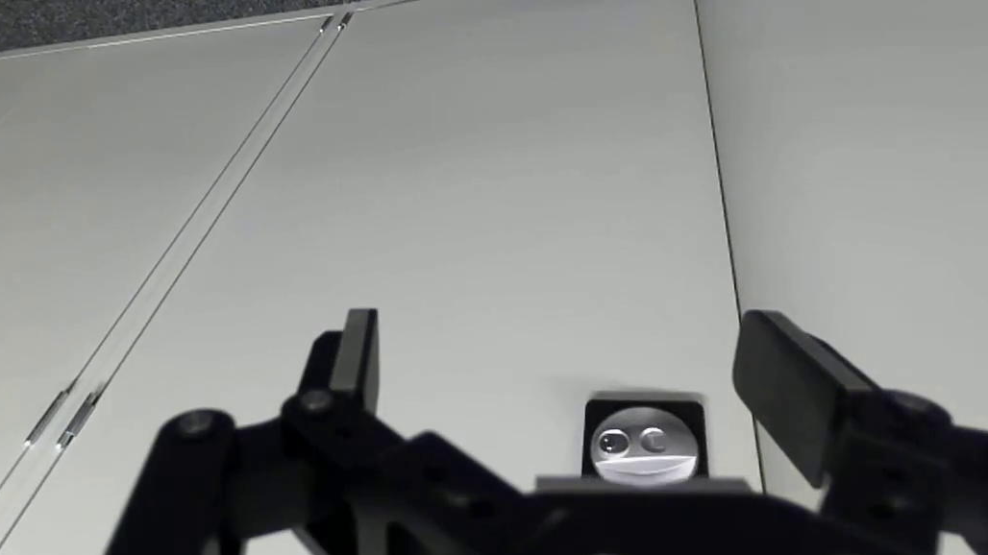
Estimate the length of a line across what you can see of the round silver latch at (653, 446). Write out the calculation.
Physical size ≈ 7.4 cm
Opposite edges: (592, 446), (698, 446)
Size in the image = 698 − 592 = 106 px
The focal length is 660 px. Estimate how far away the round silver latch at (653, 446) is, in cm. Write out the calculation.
Distance = focal length × physical size / size in the image = 660 × 7.4 / 106 = 46.1 cm
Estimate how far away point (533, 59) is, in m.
0.986
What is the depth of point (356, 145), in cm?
93.1
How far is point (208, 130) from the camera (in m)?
1.088
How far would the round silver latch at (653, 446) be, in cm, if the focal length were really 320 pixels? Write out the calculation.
Distance = focal length × physical size / size in the image = 320 × 7.4 / 106 = 22.3 cm
